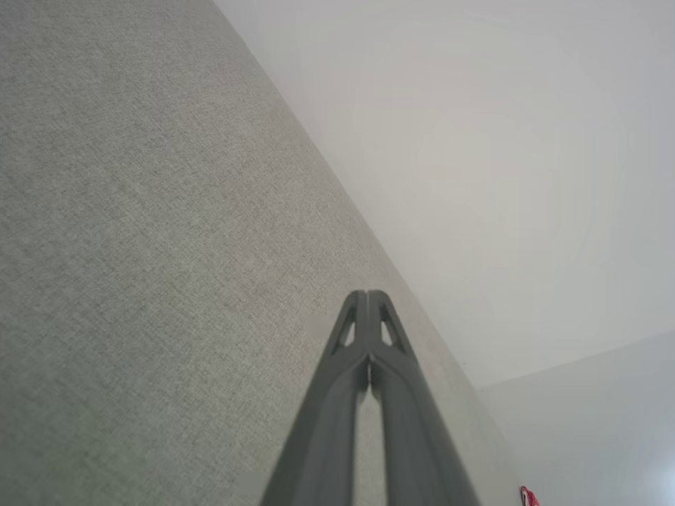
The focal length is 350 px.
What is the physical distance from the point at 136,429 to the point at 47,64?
19.4cm

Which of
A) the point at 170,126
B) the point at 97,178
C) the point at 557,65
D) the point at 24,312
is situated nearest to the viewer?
the point at 24,312

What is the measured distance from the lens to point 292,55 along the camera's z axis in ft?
1.72

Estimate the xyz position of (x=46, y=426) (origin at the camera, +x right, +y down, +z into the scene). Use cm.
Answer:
(-11.2, 6.7, 13.9)

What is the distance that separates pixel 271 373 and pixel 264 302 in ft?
0.15

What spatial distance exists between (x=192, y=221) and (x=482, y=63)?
0.45m

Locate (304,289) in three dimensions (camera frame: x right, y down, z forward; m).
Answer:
(-0.026, 0.029, 0.278)

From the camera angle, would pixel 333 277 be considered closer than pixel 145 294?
No

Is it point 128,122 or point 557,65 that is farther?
point 557,65

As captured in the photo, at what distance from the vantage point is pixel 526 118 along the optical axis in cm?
48.2

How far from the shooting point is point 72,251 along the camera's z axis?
16.6 centimetres

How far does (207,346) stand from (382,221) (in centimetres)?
49.1

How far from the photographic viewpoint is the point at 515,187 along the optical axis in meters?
0.55

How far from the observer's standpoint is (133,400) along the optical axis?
6.44 inches

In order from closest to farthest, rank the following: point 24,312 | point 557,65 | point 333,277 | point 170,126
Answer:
1. point 24,312
2. point 170,126
3. point 333,277
4. point 557,65

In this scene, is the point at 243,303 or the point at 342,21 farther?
the point at 342,21

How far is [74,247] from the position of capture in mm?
167

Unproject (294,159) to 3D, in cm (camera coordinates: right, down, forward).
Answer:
(-4.5, -10.0, 37.0)

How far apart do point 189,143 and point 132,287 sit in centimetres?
11.5

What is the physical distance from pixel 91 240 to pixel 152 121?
0.10 metres

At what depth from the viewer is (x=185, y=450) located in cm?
17.2

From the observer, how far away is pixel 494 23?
0.43 metres

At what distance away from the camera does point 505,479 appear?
47.1cm
